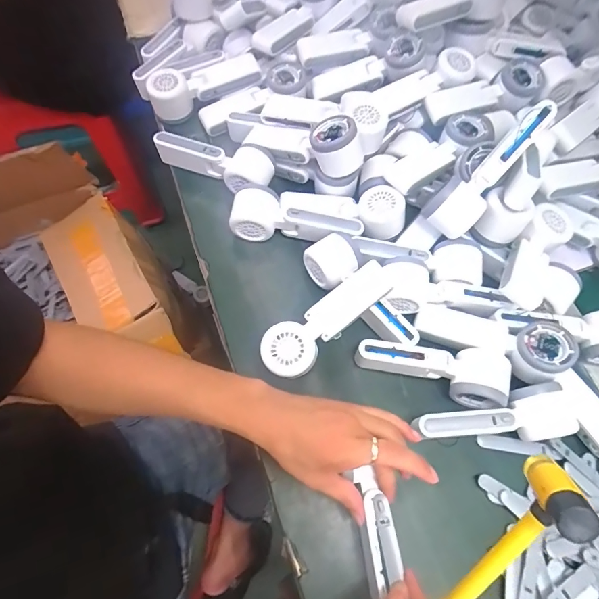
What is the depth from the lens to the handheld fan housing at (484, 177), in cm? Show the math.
Edge pixels: (554, 103), (440, 233)
Physical size across the view ≈ 20.0 cm
Apparent size = √((554 - 440)² + (233 - 103)²) = 173 px
Focal length ≈ 400 px
Depth = focal length × physical size / apparent size = 400 × 20.0 / 173 = 46.2 cm
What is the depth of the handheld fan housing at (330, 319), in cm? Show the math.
Edge pixels: (269, 370), (378, 262)
Physical size across the view ≈ 17.0 cm
Apparent size = √((378 - 269)² + (370 - 262)²) = 153 px
Depth = focal length × physical size / apparent size = 400 × 17.0 / 153 = 44.4 cm
